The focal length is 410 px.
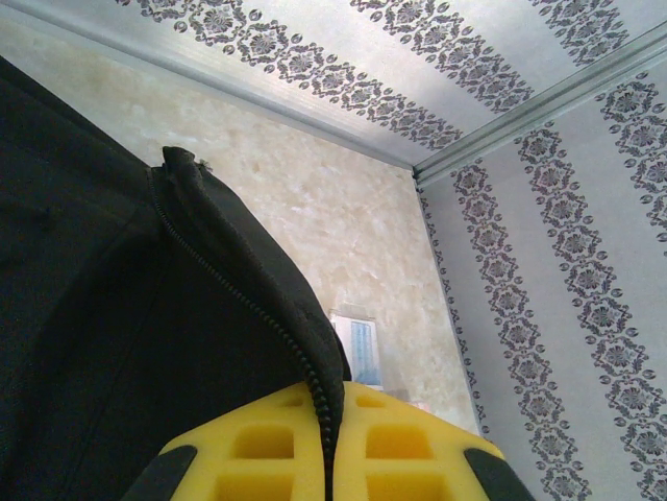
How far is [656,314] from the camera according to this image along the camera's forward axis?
1.881 feet

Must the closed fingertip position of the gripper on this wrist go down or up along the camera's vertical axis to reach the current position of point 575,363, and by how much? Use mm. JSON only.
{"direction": "down", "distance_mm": 139}

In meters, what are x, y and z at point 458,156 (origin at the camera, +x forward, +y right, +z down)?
(0.795, 0.255, -0.190)

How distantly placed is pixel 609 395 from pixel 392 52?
586mm

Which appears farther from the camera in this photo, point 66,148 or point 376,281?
point 376,281

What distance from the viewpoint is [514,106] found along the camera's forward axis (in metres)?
0.705

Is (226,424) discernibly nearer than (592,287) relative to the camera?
Yes

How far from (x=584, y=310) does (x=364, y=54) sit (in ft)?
1.669

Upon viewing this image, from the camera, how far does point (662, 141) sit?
58.2 cm

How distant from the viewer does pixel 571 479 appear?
63.2 cm

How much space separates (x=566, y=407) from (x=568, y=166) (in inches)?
15.29

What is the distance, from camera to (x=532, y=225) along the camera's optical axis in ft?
2.308

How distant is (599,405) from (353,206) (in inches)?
18.83

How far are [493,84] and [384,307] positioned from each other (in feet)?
1.274

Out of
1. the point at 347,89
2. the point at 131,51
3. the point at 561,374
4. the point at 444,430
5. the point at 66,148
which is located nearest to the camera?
the point at 444,430

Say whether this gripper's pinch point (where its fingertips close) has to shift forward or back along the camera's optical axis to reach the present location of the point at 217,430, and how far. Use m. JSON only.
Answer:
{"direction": "back", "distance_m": 0.025}

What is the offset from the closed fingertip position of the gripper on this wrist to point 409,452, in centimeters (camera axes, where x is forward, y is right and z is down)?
(-2.1, 1.4, 0.1)

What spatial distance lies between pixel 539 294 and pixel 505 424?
0.763 feet

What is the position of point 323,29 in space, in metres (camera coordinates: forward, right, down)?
(0.482, -0.004, -0.265)

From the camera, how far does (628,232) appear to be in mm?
603

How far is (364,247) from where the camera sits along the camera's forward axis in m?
0.604

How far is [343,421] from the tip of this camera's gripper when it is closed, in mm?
22

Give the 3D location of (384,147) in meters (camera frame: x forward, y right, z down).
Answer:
(0.746, 0.104, -0.193)

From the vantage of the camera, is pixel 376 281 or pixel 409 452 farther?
pixel 376 281

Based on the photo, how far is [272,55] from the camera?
1.656 feet

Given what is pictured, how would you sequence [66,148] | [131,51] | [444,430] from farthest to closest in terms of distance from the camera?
[131,51] > [66,148] > [444,430]

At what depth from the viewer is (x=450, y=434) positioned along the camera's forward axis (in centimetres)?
6.8
